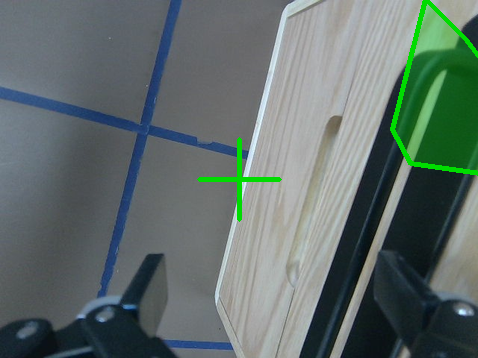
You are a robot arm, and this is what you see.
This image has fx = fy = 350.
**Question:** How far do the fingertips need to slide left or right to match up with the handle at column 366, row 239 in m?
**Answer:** Around 0.036 m to the right.

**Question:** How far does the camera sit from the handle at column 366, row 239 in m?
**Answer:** 0.135 m or so.

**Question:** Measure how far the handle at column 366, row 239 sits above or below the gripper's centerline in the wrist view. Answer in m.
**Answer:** Target offset 0.019 m up.

